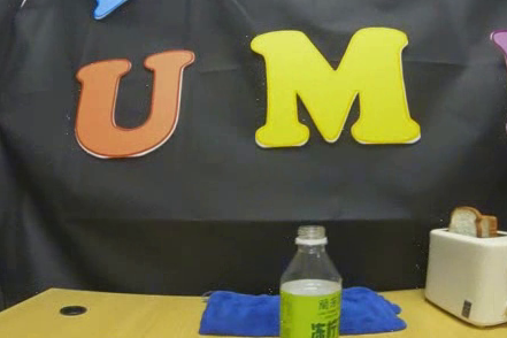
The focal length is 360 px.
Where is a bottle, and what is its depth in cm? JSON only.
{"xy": [310, 337], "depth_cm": 30.5}
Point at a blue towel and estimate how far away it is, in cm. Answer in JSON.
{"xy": [254, 314], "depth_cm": 59.2}
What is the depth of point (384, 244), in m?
0.673
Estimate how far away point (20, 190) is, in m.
0.776
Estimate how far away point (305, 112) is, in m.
0.698
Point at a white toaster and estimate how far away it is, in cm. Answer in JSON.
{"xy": [478, 277], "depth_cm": 45.4}
